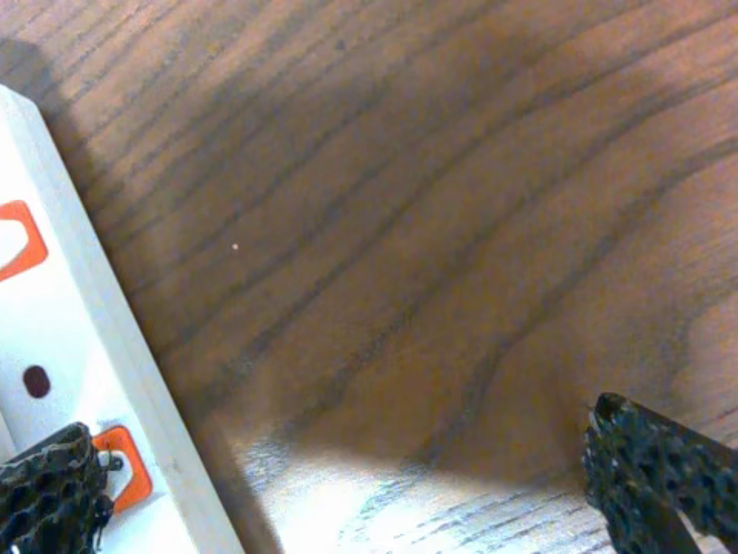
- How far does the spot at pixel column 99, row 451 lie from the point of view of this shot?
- 98 mm
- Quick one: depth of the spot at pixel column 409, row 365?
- 115 mm
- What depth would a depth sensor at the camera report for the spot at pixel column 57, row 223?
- 106 mm
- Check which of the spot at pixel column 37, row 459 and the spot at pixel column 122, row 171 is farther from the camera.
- the spot at pixel column 122, row 171
